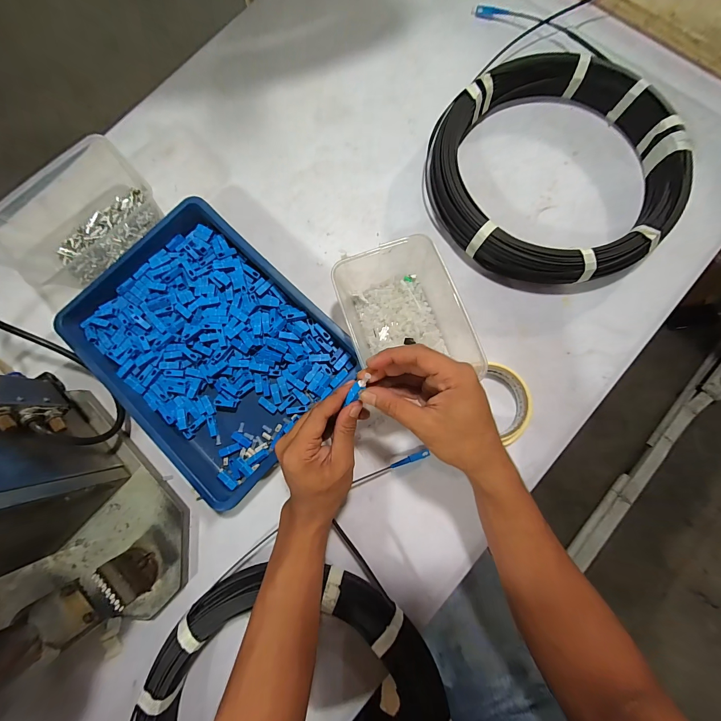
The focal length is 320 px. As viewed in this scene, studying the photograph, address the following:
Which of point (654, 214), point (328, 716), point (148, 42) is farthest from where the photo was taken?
point (148, 42)

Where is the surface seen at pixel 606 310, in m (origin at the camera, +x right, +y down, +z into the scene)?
(0.306, -0.062, 0.394)

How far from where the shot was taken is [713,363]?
1.04m

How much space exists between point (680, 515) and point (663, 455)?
0.21m

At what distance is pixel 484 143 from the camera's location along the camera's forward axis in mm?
436

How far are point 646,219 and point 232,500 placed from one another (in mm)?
571

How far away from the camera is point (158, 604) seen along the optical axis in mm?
347

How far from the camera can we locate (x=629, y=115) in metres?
0.41

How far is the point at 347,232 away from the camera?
1.407 ft

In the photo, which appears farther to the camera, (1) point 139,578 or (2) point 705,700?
(2) point 705,700

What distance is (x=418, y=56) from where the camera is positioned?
0.47m

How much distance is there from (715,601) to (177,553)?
1505mm

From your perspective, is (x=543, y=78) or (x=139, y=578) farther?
(x=543, y=78)

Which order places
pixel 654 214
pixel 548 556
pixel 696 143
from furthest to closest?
pixel 696 143 → pixel 654 214 → pixel 548 556

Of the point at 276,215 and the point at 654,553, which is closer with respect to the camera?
the point at 276,215

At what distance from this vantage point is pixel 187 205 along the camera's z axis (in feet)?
1.32

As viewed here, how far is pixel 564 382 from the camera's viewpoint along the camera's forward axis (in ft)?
1.26

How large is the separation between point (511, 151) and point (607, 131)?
0.402ft

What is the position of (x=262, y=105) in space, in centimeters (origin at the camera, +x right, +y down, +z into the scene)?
(-14.2, -36.8, 45.7)

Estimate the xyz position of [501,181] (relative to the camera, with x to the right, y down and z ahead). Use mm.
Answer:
(190, -241, 427)

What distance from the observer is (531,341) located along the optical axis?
39.4 cm

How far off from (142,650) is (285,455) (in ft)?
1.01

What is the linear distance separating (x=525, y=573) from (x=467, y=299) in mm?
290
